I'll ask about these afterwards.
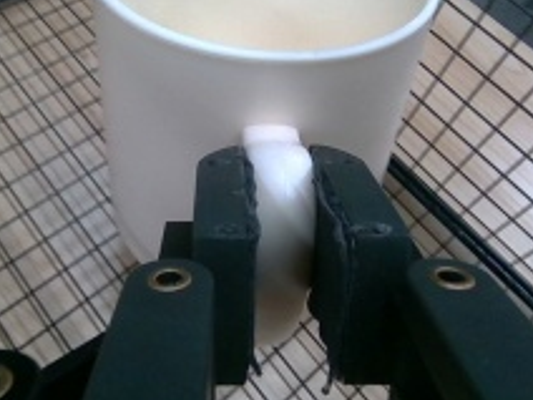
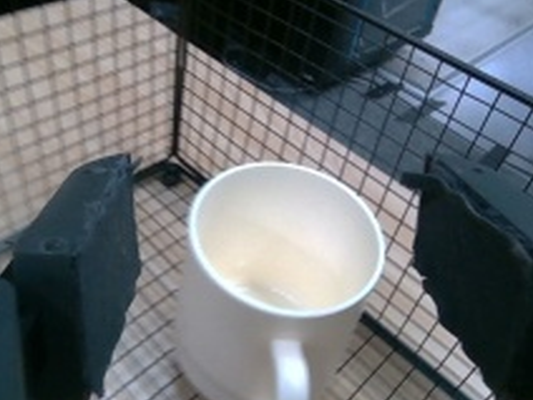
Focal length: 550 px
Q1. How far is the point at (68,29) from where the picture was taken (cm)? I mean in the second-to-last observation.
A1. 23.2 centimetres

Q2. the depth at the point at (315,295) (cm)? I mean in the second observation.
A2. 27.8 centimetres

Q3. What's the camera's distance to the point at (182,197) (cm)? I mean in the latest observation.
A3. 36.3 centimetres

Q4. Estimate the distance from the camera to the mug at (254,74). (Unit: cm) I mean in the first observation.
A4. 8.9 centimetres

